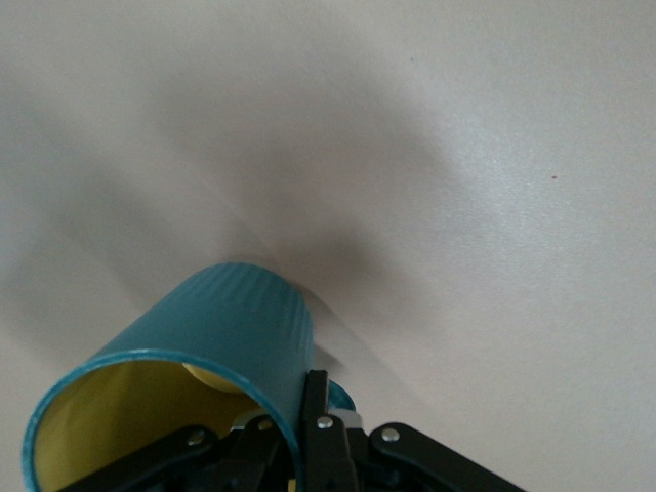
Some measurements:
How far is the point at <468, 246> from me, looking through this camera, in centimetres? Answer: 18.7 centimetres
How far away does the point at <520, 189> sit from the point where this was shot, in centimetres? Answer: 17.7 centimetres
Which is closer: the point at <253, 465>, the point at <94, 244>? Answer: The point at <253, 465>
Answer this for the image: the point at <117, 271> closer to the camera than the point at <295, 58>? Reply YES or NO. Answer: NO
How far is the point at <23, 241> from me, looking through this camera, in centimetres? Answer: 22.3 centimetres
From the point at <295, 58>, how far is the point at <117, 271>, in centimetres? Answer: 14.8 centimetres
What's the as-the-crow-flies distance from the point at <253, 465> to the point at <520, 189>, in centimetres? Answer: 15.4 centimetres
